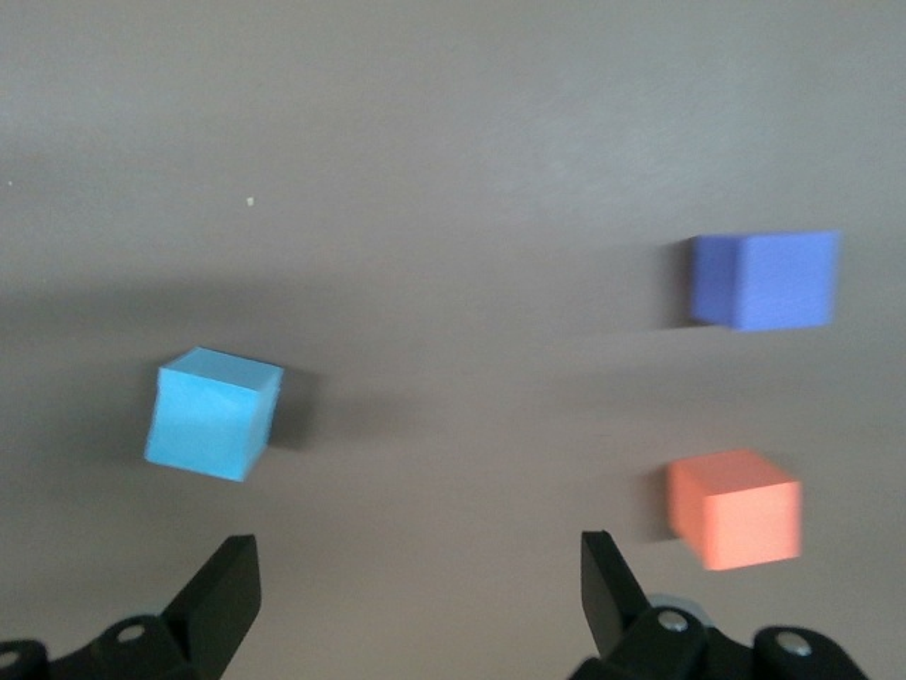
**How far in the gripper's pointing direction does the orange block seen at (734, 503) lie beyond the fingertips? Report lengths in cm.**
Approximately 20.5 centimeters.

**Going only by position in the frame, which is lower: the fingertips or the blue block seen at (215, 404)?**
The fingertips.

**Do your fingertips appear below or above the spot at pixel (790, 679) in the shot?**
Above.

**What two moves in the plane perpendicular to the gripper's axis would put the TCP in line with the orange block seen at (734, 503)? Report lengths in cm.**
Right by 20.5 centimeters and down by 7.7 centimeters.

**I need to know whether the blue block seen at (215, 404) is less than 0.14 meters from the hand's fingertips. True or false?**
False.

